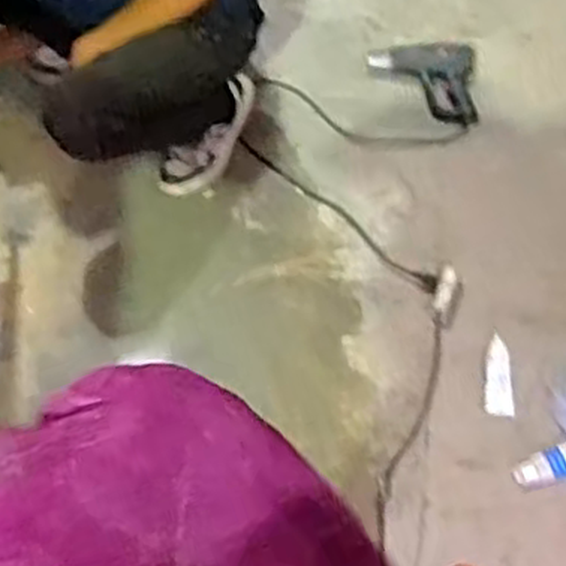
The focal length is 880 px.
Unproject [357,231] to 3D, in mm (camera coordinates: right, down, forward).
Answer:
(142, -99, 1700)

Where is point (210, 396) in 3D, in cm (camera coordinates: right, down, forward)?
(-4.4, 6.8, 52.5)

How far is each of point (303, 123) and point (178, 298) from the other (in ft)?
1.48

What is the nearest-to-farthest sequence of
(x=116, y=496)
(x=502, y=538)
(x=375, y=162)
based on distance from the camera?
(x=116, y=496) < (x=502, y=538) < (x=375, y=162)

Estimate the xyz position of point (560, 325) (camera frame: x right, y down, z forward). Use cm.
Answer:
(48.1, 7.5, 154.2)

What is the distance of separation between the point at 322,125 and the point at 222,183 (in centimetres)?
25.4

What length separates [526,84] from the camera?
1852 mm

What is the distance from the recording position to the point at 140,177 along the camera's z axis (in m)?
1.70

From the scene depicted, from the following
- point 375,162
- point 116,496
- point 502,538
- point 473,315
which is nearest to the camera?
point 116,496

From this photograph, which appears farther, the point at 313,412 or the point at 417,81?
the point at 417,81

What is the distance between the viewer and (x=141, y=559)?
1.553ft

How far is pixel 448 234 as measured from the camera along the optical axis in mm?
1687

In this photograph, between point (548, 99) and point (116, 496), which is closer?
point (116, 496)

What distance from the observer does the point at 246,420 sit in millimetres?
527

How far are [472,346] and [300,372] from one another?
31.1 centimetres

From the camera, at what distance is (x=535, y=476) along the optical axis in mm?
1476

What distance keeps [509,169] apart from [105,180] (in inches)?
32.62

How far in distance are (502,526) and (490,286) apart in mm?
436

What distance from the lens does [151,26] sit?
4.701 ft

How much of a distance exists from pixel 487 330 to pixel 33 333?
81.0 centimetres

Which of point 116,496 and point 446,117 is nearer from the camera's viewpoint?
point 116,496

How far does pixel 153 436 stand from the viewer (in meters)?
0.50

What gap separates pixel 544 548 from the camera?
141.6 cm
